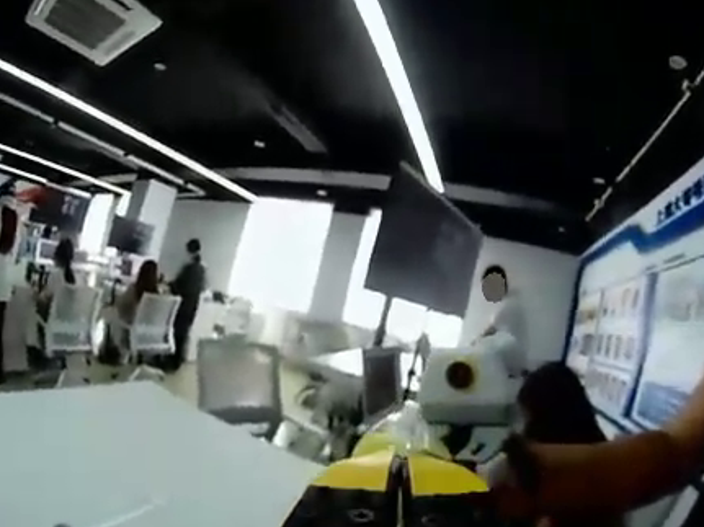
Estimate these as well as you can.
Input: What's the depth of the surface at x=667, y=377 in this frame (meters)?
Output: 1.25
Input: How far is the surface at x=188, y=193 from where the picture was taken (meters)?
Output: 6.12
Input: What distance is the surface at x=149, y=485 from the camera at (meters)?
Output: 0.52
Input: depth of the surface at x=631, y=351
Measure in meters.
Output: 1.84
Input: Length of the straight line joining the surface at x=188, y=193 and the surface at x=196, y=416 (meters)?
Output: 6.12
